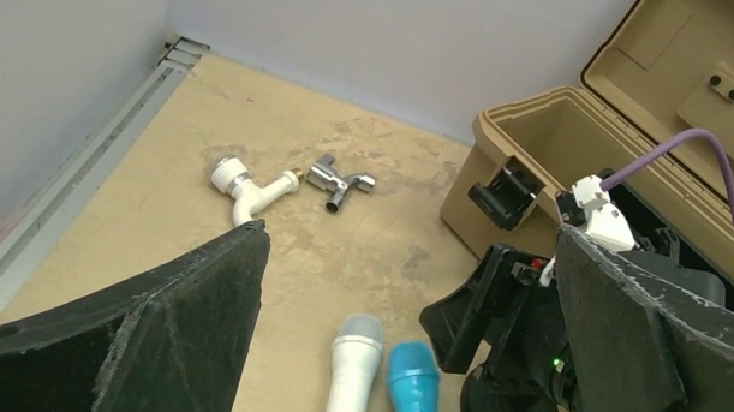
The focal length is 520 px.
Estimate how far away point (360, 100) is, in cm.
81.1
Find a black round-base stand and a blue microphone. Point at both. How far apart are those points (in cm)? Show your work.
Black round-base stand: at (487, 405), depth ≈ 50.6 cm
Blue microphone: at (412, 374), depth ≈ 46.4 cm
Difference across the image ≈ 8.6 cm
Depth difference = 50.6 - 46.4 = 4.2 cm
Distance = sqrt(difference across the image^2 + depth difference^2) = sqrt(8.6^2 + 4.2^2) = 9.6 cm
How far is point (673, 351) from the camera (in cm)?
7.7
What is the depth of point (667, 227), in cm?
67.3
